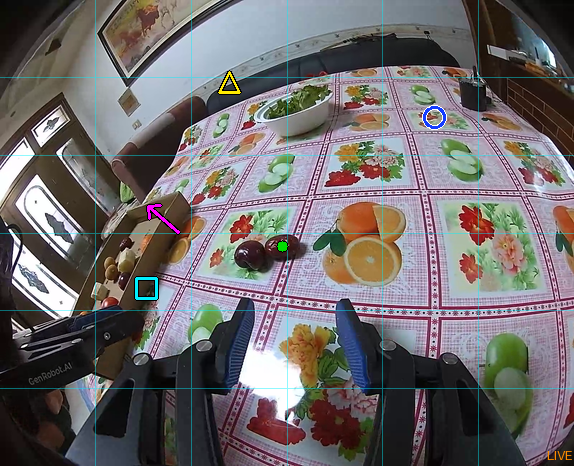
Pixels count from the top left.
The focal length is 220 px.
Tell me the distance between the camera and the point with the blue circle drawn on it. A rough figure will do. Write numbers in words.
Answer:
twenty-six centimetres
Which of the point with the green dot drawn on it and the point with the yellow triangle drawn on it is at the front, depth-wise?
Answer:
the point with the green dot drawn on it
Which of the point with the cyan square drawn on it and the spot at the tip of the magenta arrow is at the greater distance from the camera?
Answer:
the spot at the tip of the magenta arrow
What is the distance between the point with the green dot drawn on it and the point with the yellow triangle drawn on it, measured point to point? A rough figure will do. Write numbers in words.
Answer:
one hundred ninety centimetres
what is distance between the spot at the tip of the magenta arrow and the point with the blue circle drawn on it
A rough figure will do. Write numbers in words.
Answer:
fifty-three centimetres
